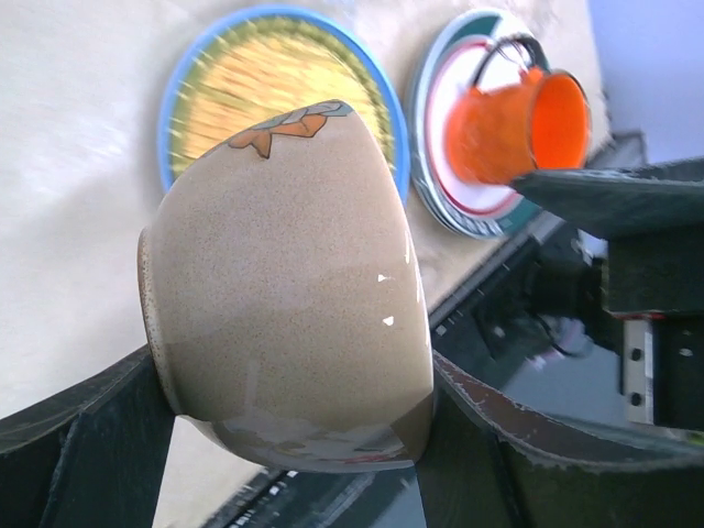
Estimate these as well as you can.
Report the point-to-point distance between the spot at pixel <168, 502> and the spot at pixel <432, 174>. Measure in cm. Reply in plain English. 32.5 cm
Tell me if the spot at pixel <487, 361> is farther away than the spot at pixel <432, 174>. yes
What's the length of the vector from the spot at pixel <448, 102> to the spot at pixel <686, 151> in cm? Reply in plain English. They're about 43.0 cm apart.
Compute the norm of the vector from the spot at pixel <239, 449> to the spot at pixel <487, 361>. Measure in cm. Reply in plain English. Close to 45.6 cm.
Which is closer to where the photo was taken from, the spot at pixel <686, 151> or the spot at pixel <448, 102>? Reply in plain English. It's the spot at pixel <448, 102>.
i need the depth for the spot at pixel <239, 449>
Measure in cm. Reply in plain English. That's 10.9 cm.
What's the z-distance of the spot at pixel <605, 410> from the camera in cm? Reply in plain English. 72.7 cm from the camera.
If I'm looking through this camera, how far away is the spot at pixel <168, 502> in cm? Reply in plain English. That's 32.8 cm.
